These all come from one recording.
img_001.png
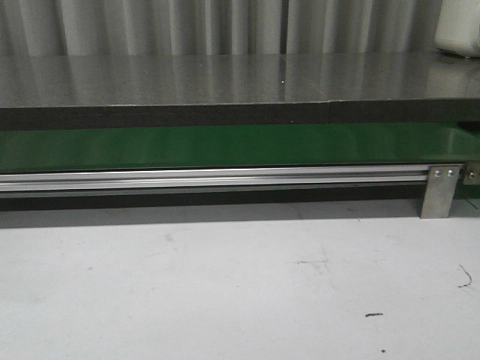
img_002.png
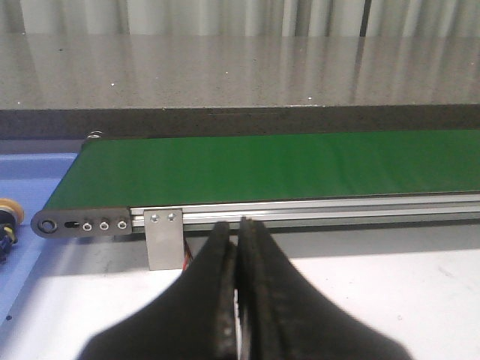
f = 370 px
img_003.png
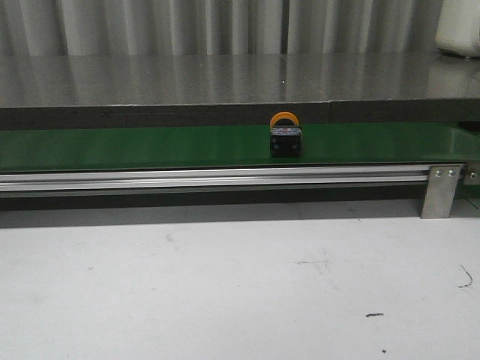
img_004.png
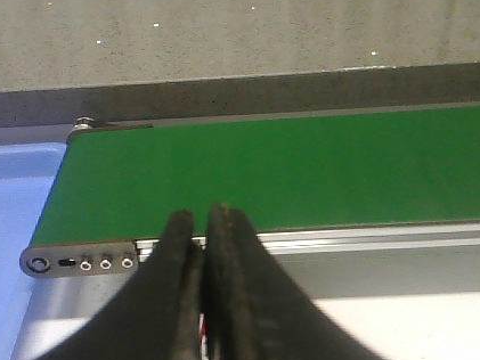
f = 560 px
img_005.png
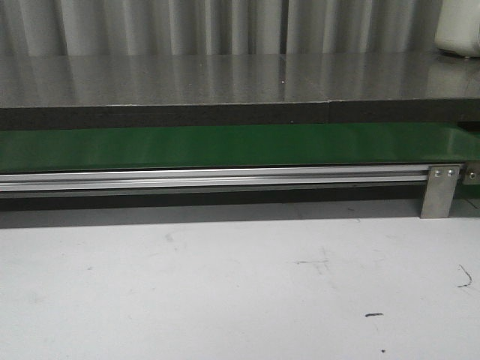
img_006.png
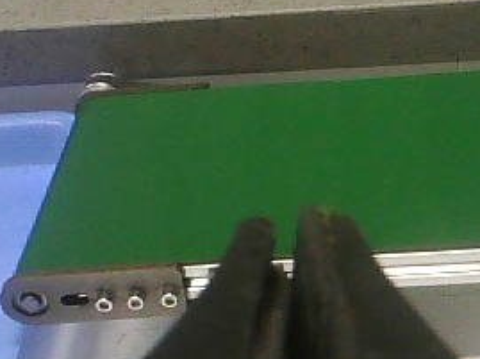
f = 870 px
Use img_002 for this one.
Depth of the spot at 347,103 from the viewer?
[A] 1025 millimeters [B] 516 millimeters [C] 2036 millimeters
[B]
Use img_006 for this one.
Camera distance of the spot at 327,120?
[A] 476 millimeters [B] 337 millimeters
[A]
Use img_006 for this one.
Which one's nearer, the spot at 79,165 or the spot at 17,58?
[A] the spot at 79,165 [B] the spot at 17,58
[A]
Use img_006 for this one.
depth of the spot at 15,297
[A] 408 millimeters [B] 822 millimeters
[A]
